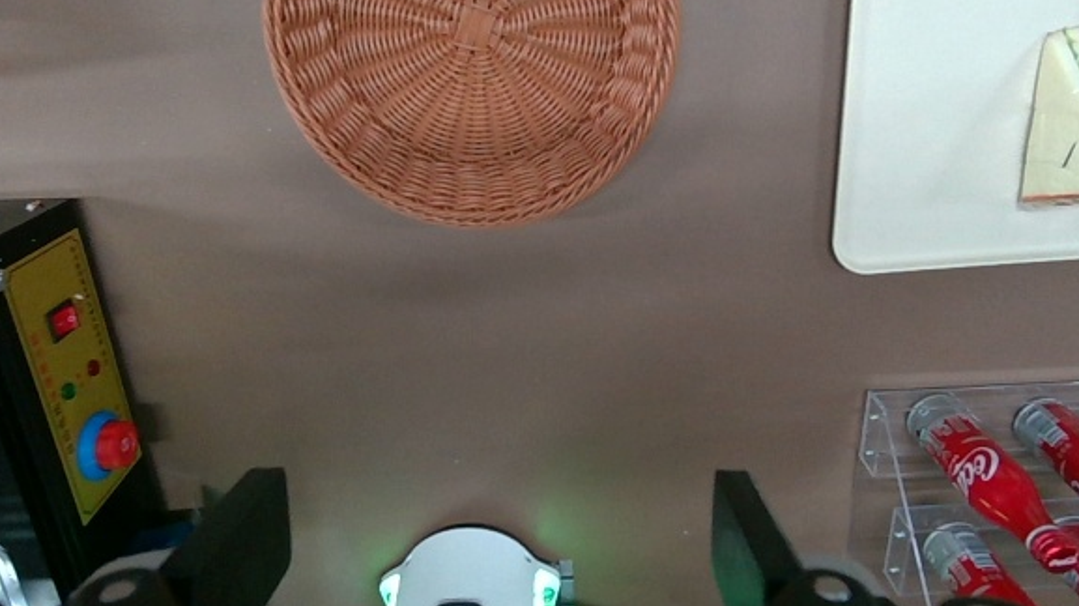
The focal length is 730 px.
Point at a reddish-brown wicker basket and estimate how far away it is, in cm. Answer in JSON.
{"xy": [474, 6], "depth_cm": 54.6}
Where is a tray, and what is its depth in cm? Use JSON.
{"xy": [952, 23], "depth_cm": 57.0}
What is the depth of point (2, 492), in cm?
56.4
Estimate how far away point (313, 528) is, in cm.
74.3
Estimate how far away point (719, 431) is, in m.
0.710
